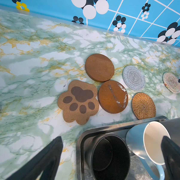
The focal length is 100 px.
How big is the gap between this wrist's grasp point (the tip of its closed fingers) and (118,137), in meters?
0.13

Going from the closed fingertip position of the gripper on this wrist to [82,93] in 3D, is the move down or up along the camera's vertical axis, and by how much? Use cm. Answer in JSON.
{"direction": "up", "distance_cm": 3.7}

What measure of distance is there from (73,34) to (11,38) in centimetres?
18.8

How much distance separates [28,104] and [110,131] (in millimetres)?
232

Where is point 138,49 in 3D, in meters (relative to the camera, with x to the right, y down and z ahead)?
(0.246, -0.192, 0.456)

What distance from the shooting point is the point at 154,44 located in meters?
0.50

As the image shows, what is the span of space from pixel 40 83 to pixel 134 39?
0.46 metres

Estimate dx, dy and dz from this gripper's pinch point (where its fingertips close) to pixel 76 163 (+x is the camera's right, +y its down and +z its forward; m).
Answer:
(-0.047, 0.116, 0.166)

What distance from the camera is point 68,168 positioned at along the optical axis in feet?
0.87

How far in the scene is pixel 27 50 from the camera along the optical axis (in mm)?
349

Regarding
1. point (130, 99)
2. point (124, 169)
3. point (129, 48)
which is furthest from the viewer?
point (129, 48)

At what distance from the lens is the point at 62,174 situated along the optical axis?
26.0cm

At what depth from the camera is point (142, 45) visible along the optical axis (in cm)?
47.4

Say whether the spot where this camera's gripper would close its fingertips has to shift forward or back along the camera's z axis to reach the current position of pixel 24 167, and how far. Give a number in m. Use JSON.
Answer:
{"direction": "back", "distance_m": 0.023}

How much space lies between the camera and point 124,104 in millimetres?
333

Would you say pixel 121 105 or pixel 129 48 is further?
pixel 129 48

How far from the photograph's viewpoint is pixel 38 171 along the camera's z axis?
3.10 inches

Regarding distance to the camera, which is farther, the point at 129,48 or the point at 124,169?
the point at 129,48

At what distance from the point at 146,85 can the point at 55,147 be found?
40.1cm

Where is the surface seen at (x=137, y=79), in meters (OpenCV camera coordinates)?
(0.199, -0.040, 0.386)

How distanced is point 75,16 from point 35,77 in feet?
0.98

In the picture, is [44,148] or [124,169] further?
[124,169]

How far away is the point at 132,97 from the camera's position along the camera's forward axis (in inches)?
14.18

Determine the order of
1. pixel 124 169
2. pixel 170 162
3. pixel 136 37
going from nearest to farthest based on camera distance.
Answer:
pixel 170 162
pixel 124 169
pixel 136 37

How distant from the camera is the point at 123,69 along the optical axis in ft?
1.28

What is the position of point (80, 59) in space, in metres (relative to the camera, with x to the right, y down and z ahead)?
(-0.031, -0.103, 0.373)

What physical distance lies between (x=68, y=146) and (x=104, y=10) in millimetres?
482
